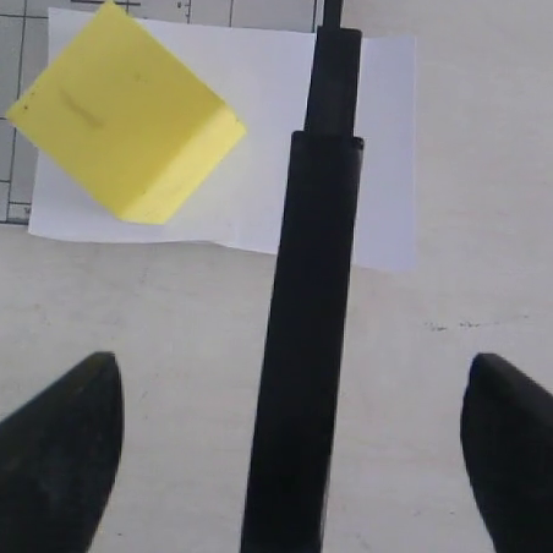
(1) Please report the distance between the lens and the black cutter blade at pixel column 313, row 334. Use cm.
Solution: 14 cm
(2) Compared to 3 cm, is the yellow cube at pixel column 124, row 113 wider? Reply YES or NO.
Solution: YES
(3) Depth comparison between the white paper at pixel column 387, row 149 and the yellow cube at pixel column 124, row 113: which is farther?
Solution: the white paper
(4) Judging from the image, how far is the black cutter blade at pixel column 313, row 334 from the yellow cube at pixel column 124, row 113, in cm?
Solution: 13 cm
